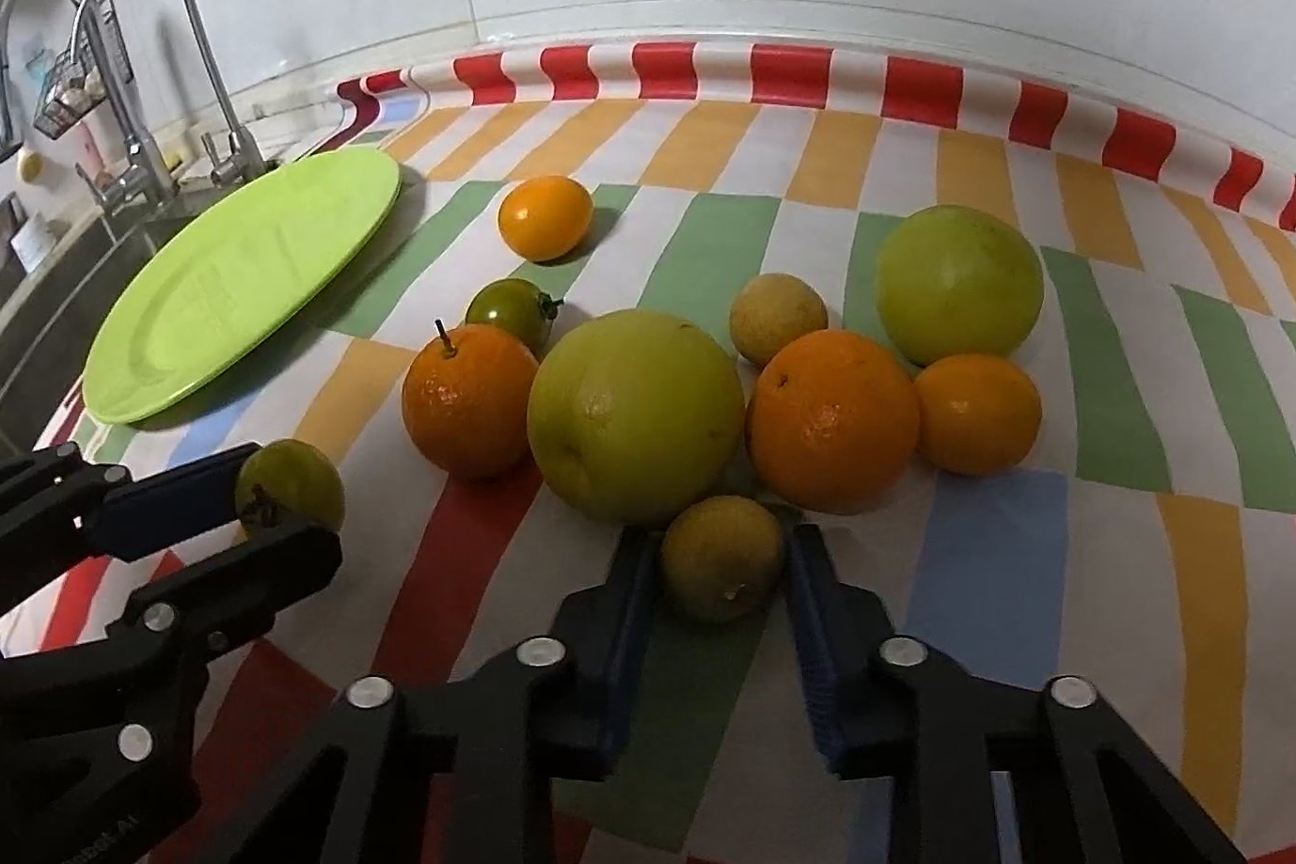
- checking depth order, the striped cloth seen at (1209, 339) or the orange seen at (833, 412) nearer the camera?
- The orange is closest.
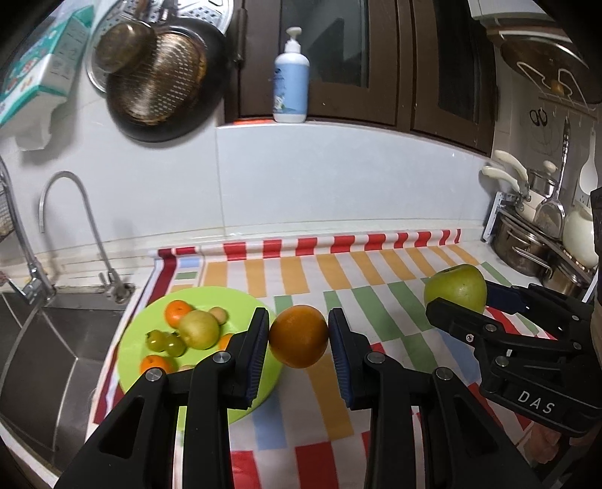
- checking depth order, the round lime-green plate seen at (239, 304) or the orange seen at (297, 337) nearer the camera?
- The orange is closest.
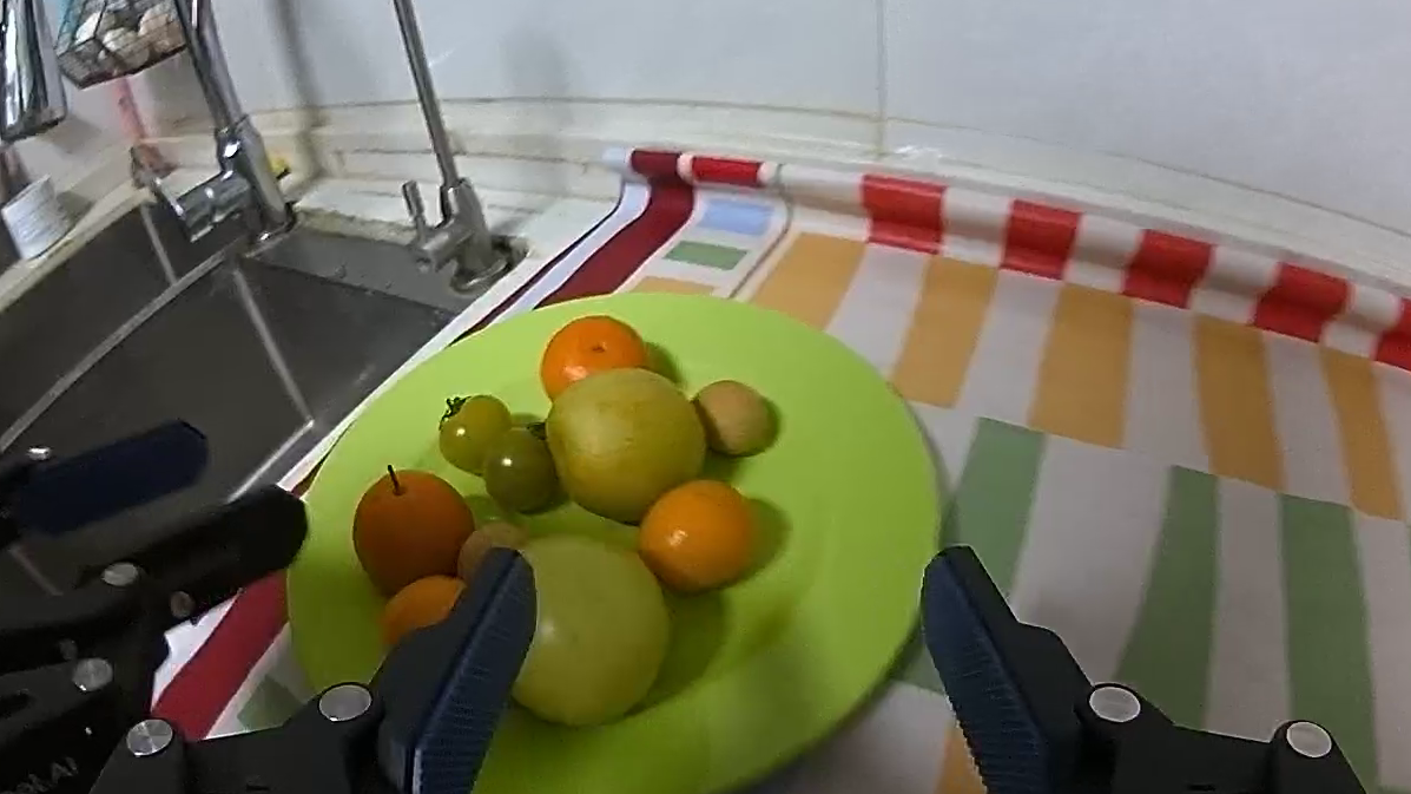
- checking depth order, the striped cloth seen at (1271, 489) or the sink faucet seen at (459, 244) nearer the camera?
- The striped cloth is closest.
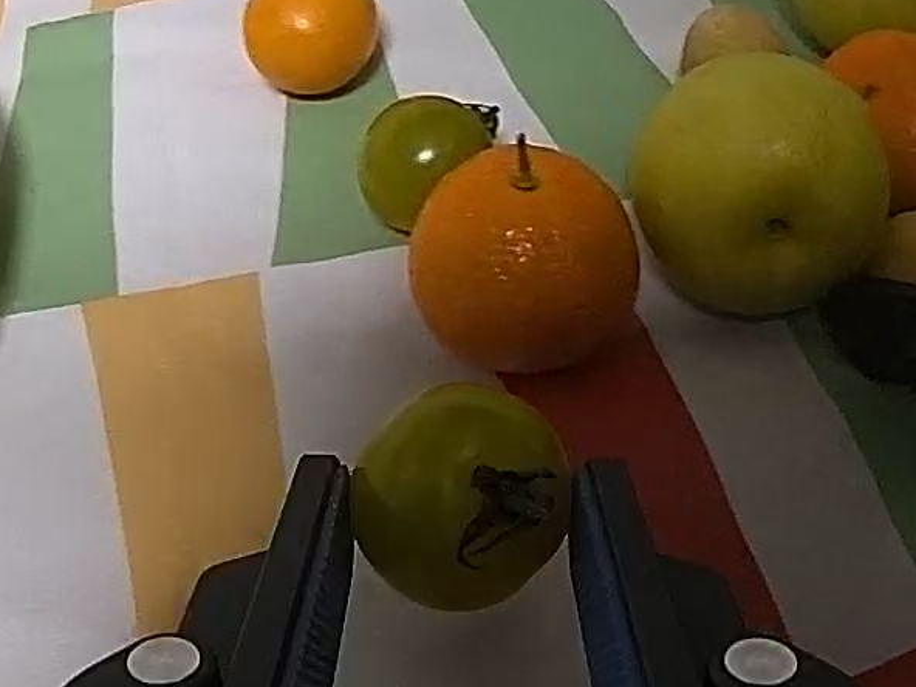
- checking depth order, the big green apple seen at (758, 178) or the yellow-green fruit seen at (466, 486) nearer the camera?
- The yellow-green fruit is closest.
